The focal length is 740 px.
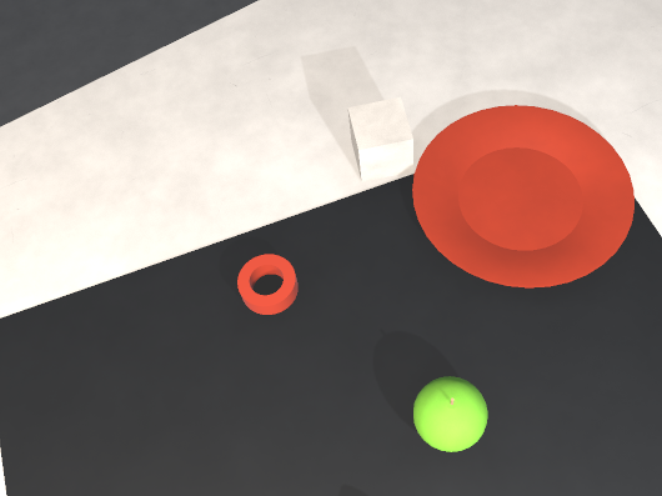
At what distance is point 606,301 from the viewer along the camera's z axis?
667mm

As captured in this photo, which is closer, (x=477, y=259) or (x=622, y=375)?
(x=622, y=375)

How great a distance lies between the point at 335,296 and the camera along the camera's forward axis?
0.696m

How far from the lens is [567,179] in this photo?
0.731m

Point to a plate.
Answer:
[523,196]

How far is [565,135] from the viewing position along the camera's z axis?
74.7 centimetres

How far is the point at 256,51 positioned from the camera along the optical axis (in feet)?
2.825

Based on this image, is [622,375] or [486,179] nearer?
[622,375]

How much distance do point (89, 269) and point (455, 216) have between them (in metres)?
0.363

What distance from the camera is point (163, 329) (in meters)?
0.696

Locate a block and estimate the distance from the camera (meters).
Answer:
(381, 139), 0.715 meters

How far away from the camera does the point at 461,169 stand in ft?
2.448

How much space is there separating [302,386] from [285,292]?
8.7 cm

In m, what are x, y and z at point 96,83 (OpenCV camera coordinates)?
(-0.268, -0.189, 0.859)

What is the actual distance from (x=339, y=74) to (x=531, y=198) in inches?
10.30

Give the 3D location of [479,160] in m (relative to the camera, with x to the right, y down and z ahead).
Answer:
(0.151, -0.089, 0.752)

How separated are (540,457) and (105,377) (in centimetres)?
38.8

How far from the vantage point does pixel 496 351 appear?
65.4cm
